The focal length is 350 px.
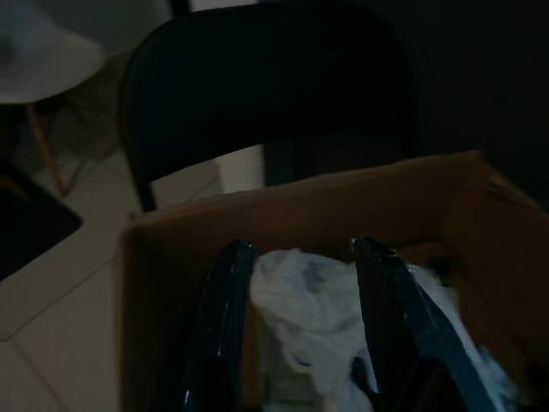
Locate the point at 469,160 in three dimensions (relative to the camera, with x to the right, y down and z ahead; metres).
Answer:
(0.256, -0.060, 0.466)

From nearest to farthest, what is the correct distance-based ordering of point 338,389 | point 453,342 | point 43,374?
1. point 453,342
2. point 338,389
3. point 43,374

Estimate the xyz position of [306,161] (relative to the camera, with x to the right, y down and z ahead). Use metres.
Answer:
(0.070, -0.107, 0.853)

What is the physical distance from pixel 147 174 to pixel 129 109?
0.283 feet

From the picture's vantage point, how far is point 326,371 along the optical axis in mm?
354

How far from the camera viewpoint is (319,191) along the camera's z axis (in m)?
0.440

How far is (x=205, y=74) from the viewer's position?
454 millimetres

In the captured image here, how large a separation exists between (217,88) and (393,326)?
440 mm

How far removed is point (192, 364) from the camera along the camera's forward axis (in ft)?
0.207

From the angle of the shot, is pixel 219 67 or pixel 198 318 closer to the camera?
pixel 198 318

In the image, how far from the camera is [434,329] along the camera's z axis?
0.069 m

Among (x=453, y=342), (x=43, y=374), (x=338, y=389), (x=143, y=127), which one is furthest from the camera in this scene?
(x=43, y=374)

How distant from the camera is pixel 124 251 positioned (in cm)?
35.9

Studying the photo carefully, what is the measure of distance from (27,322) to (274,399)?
0.915 m

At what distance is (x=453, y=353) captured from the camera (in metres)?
0.064

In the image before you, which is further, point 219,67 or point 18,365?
point 18,365

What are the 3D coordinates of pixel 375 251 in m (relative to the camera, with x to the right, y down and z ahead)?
(0.026, 0.012, 0.095)

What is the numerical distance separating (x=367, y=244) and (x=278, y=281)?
264 millimetres

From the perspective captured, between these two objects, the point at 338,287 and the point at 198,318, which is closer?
the point at 198,318

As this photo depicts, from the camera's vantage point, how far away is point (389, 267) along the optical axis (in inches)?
3.33

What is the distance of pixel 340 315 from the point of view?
0.356 meters

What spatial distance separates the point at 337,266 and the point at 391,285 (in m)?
0.314
